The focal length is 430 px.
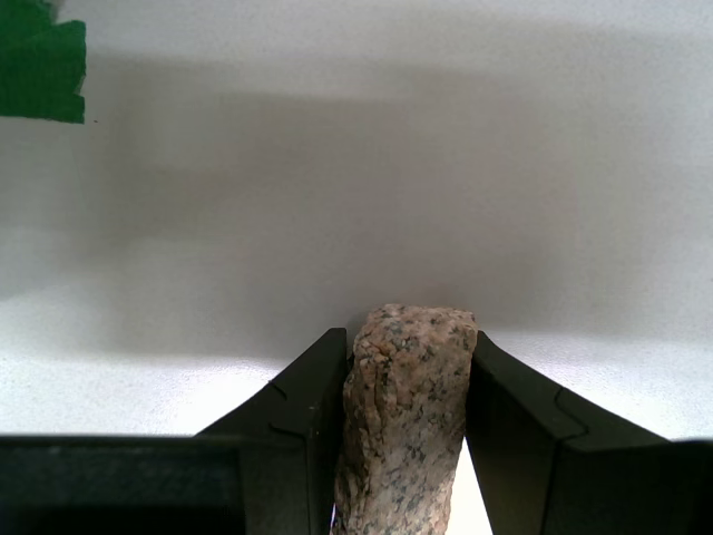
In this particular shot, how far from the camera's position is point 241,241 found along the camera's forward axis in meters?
0.107

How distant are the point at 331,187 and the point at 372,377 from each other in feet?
0.163

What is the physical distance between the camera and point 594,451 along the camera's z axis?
50mm

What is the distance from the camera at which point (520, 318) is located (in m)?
0.112

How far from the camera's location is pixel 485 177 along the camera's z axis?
0.350 ft

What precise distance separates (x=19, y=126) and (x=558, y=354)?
0.145 meters

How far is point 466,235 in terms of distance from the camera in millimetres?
109

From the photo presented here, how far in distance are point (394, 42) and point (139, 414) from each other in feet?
0.374

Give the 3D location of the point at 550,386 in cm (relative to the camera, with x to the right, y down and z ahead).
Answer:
(3.2, 2.0, 7.4)

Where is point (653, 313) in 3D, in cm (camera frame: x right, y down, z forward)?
(7.6, 1.2, 11.3)

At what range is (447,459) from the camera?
0.286 ft

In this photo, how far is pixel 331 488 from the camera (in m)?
0.079

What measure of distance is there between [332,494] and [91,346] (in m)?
0.074

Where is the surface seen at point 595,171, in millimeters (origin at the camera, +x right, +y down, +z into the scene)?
(58, -24, 107)

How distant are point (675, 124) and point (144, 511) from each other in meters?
0.131

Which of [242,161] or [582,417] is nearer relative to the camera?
[582,417]

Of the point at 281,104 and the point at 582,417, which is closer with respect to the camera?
the point at 582,417

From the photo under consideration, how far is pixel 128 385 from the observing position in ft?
0.367

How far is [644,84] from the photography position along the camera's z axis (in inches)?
4.11

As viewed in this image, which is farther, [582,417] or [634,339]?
[634,339]

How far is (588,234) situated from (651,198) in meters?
0.018
